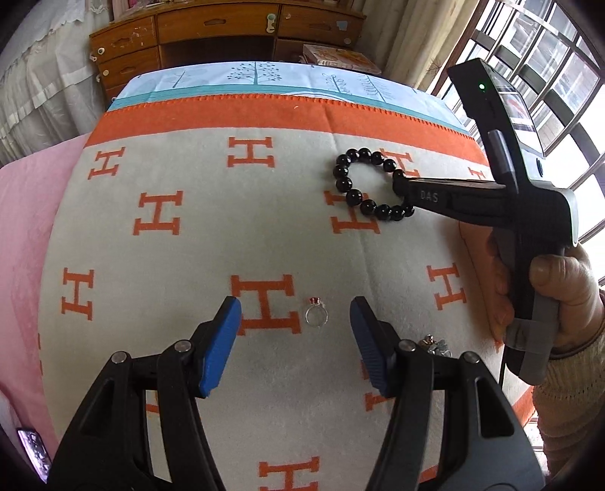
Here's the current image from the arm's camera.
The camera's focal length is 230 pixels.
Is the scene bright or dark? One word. Bright
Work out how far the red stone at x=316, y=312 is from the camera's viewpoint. 161 millimetres.
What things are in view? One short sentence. There is a beaded bracelet, a ring, a patterned blanket, a wooden desk, a phone, curtains, a window, and a hand holding a black device.
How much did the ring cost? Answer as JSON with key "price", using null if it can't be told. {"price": null}
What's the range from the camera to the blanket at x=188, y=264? About 160 millimetres.
